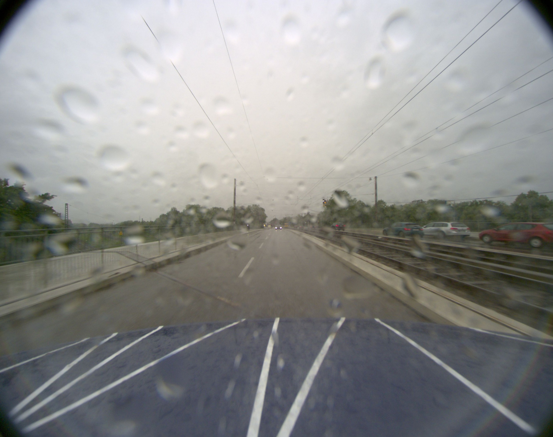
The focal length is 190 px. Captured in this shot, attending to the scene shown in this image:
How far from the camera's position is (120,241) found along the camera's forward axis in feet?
36.3

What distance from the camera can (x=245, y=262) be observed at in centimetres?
794

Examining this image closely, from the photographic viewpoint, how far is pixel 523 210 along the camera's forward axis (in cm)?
5152

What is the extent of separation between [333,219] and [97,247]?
66905mm

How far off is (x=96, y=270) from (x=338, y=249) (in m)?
9.38

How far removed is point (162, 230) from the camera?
1519cm

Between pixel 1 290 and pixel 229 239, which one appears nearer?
pixel 1 290

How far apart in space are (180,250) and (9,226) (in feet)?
81.6

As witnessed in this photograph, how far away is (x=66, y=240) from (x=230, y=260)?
6936 millimetres

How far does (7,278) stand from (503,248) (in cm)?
2213

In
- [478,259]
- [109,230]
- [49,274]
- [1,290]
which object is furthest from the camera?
[109,230]

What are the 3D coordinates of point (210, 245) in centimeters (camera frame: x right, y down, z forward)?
(-444, 162, 1276)

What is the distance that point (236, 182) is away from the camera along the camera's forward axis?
4284cm

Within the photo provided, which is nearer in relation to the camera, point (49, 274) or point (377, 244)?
point (49, 274)

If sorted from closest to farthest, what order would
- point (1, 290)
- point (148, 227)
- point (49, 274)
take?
point (1, 290) → point (49, 274) → point (148, 227)

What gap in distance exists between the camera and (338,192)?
237 feet

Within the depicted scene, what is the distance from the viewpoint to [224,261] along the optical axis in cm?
821

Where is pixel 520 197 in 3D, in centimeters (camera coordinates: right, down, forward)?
(6431, -620, 5143)

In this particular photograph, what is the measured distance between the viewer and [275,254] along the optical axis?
9.27m

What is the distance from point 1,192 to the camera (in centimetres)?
2041

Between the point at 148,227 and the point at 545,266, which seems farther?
the point at 148,227

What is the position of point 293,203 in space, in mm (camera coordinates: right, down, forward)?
(3383, -3671, 42495)

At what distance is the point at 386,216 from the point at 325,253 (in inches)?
3083
